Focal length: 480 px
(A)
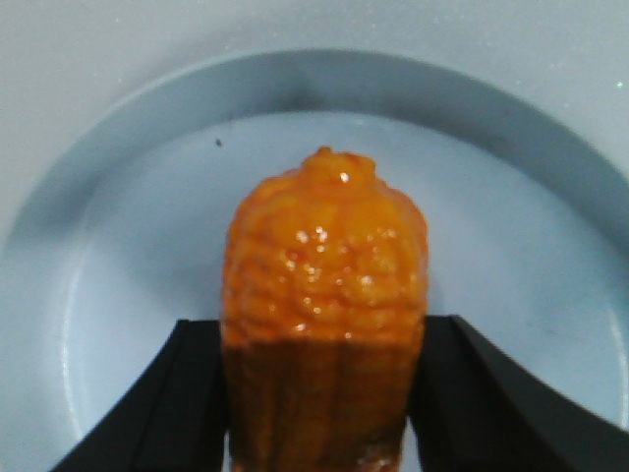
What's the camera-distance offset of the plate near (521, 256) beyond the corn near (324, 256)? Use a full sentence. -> In this image, the plate near (521, 256) is behind the corn near (324, 256) by roughly 3.4 cm.
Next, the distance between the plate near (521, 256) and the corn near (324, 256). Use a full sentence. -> The real-world distance between the plate near (521, 256) and the corn near (324, 256) is approximately 6.0 cm.
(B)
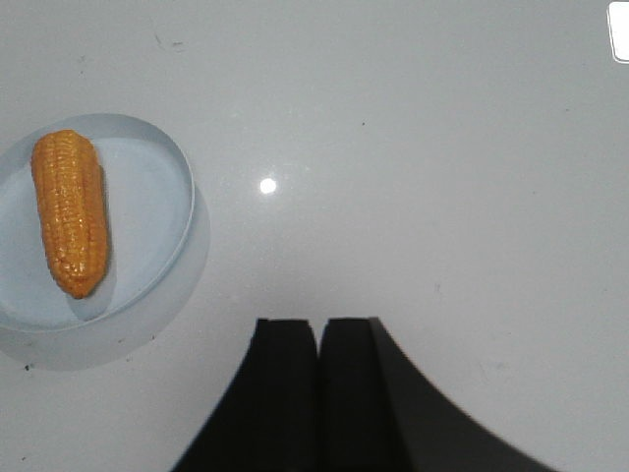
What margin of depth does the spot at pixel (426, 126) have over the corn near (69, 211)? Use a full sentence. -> Along the depth axis, the spot at pixel (426, 126) lies beyond the corn near (69, 211) by 5.9 cm.
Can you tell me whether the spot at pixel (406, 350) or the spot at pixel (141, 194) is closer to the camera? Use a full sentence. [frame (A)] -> Measured from the camera, the closer of the spot at pixel (406, 350) and the spot at pixel (141, 194) is the spot at pixel (406, 350).
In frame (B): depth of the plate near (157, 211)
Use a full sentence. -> From where the picture was taken, the plate near (157, 211) is about 38.1 cm away.
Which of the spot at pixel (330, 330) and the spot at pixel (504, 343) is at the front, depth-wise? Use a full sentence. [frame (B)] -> Of the spot at pixel (330, 330) and the spot at pixel (504, 343), the lower depth value goes to the spot at pixel (330, 330).
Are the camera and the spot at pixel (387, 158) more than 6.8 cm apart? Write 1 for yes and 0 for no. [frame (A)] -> 1
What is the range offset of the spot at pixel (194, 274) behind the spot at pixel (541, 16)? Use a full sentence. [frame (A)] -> The additional distance from the camera to the spot at pixel (194, 274), beyond the spot at pixel (541, 16), is 2.3 cm.
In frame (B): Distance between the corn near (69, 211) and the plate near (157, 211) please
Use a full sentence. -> The corn near (69, 211) and the plate near (157, 211) sit about 6.3 cm from each other.
